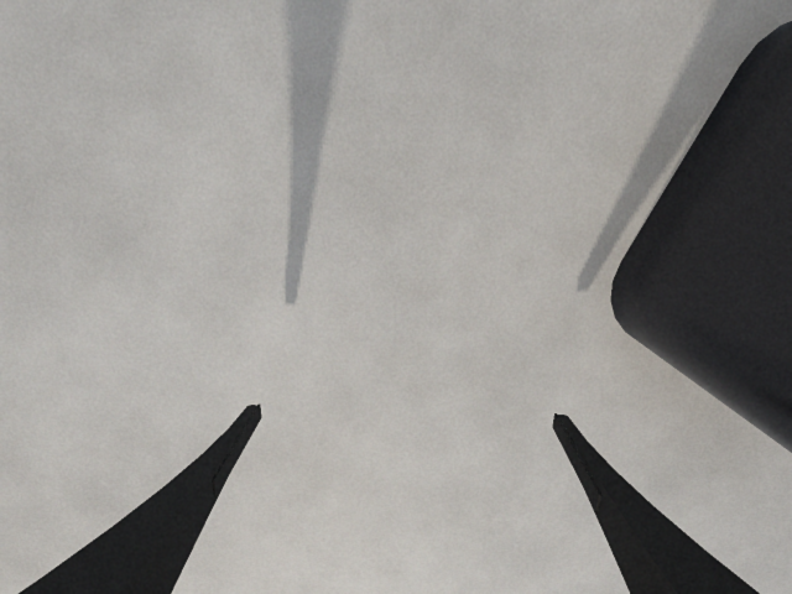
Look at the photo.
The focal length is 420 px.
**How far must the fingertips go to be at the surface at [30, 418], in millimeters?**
121 millimeters

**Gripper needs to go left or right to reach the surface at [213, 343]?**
Left

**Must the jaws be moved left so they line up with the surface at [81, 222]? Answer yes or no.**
Yes

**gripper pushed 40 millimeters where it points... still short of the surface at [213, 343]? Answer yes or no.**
No

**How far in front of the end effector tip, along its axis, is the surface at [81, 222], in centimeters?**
1.8 centimeters

